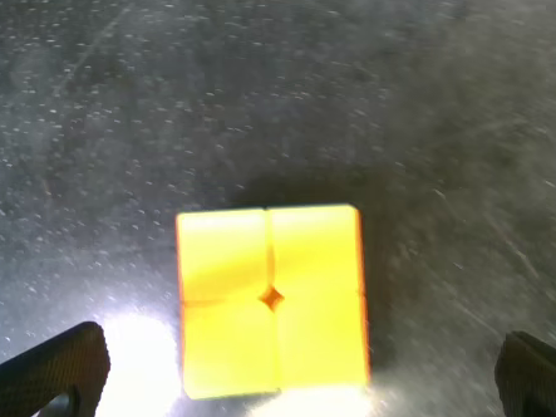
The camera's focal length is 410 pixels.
[request] I need to line up with the yellow two-by-two puzzle cube near 271,298. How far sideways? In inches, please.
[reply] 0.4in left
[request] The yellow two-by-two puzzle cube near 271,298 — how far ahead of the fingertips along the approach axis? In inches, please.
[reply] 0.6in
